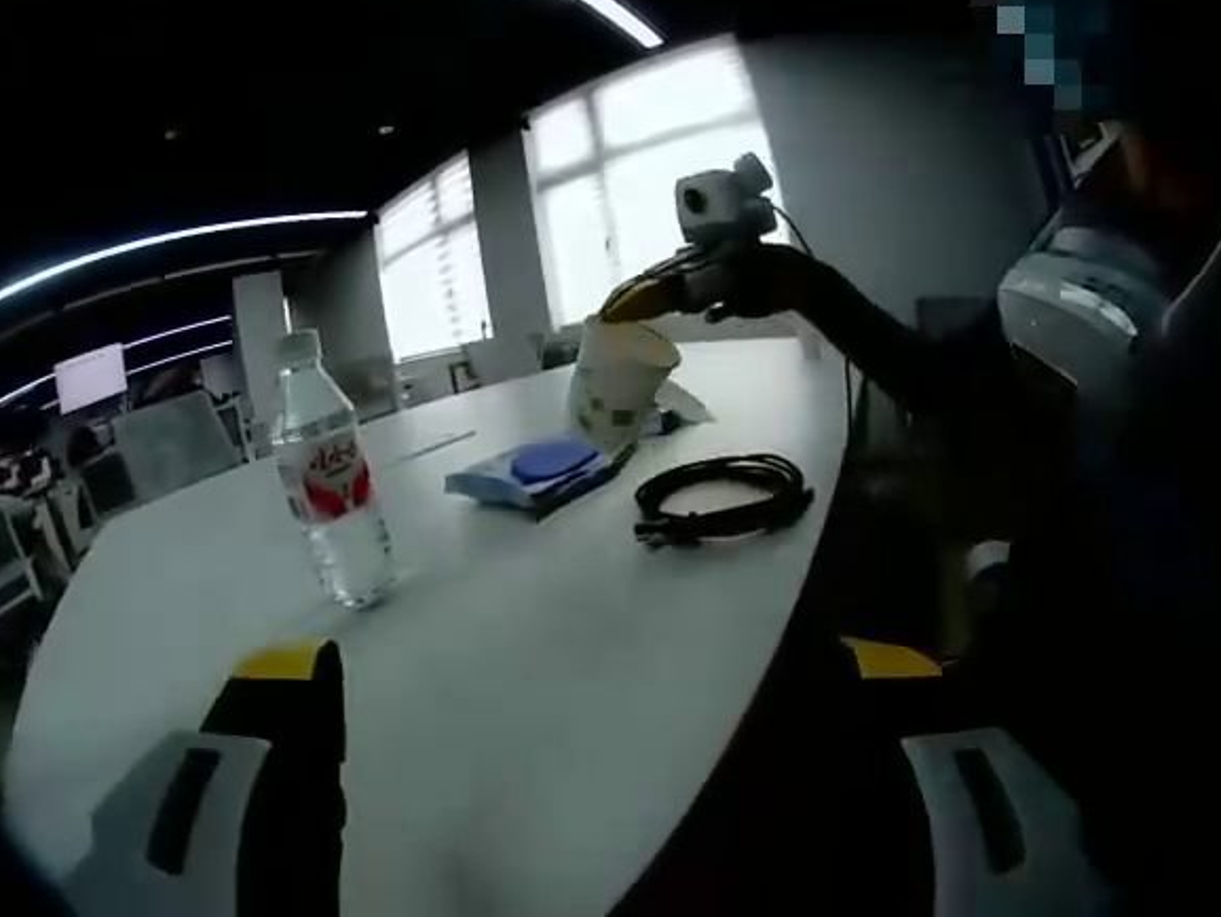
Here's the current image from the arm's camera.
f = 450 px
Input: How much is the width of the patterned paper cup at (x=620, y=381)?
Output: roughly 6.0 cm
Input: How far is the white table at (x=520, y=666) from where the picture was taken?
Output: roughly 19.2 cm
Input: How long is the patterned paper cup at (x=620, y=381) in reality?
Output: roughly 9.9 cm
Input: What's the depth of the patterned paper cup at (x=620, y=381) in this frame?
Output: roughly 29.4 cm
